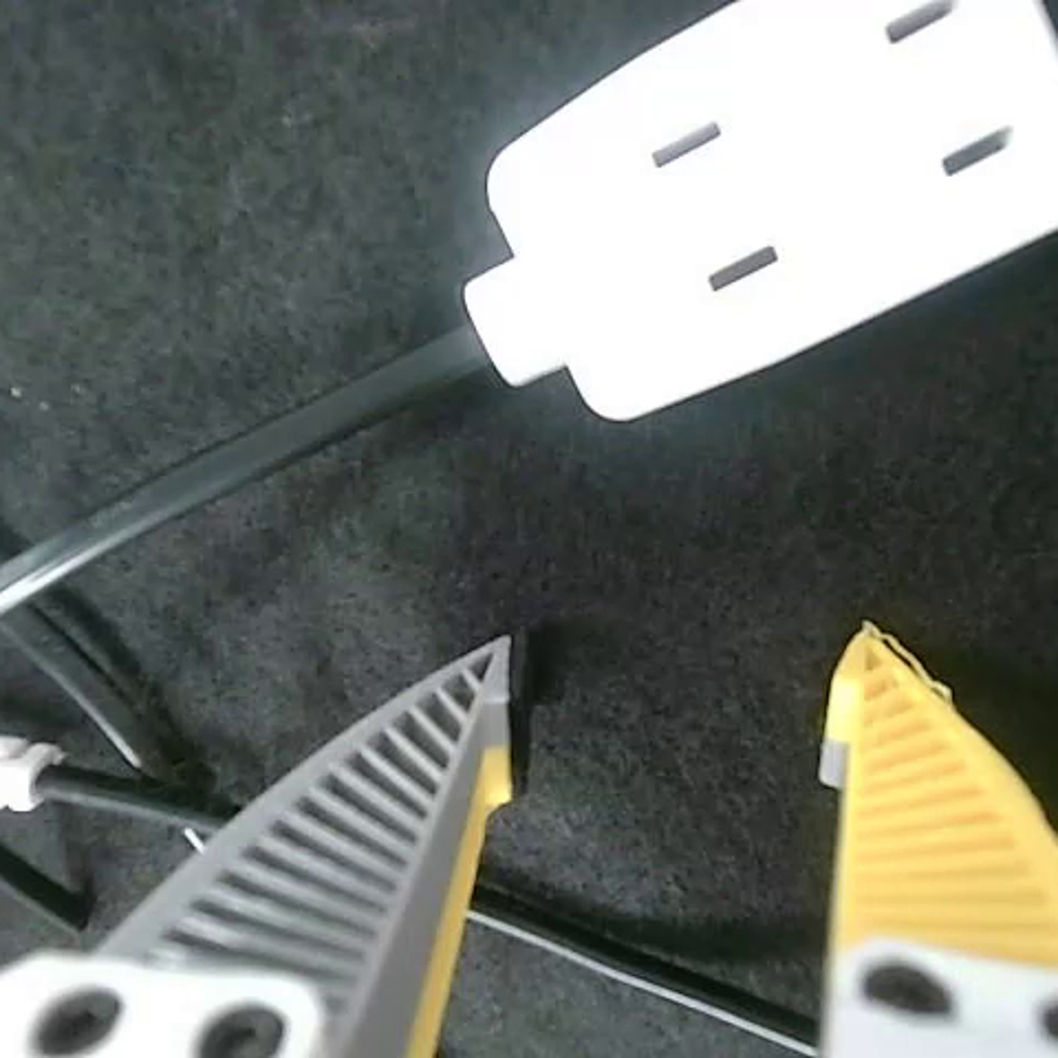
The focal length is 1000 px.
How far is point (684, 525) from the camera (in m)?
0.120
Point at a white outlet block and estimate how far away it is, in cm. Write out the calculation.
Pixel: (790, 199)
Endpoints: (472, 316), (1056, 41)
Span in the image = √((1056 - 472)² + (316 - 41)²) = 646 px
Real span ≈ 5.7 cm
Depth = focal length · real span / span in the image = 1000 · 5.7 / 646 = 8.8 cm
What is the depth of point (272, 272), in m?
0.121
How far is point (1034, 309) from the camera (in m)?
0.107
